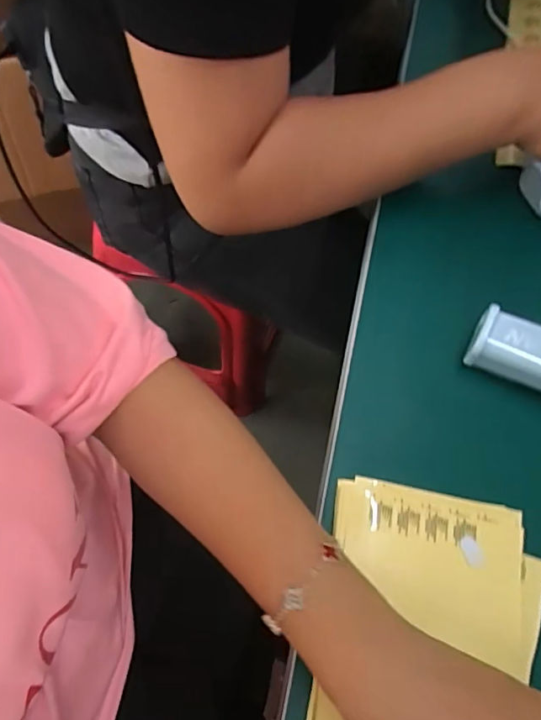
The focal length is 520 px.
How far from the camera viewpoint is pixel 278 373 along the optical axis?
110.3 cm

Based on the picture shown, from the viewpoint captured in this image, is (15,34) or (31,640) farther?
(15,34)

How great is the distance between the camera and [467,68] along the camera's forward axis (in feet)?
1.232

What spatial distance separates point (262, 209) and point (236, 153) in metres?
0.047

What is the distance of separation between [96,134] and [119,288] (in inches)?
13.10

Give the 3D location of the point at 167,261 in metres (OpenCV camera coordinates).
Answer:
(-0.133, -0.110, 0.640)

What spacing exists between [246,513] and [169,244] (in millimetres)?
435

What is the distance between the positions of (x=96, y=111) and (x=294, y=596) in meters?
0.501

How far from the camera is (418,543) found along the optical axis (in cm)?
31.0

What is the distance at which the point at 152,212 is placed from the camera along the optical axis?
595 mm

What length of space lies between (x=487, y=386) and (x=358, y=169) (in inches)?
6.92

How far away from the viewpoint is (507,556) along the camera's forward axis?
0.312 metres

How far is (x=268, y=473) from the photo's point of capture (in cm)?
27.3

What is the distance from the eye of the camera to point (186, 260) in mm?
619

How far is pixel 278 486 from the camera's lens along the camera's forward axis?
0.881 ft

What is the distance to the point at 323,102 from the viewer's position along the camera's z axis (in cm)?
37.6

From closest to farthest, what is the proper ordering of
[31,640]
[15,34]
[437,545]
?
1. [31,640]
2. [437,545]
3. [15,34]

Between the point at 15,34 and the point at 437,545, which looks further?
the point at 15,34

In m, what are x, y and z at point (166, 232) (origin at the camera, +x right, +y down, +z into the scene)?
(-0.126, -0.137, 0.607)

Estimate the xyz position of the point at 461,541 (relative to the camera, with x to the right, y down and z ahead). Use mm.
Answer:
(112, 114, 311)

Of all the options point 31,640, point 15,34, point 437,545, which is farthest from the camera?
point 15,34

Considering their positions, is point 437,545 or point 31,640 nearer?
point 31,640

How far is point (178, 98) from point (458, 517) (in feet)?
1.050
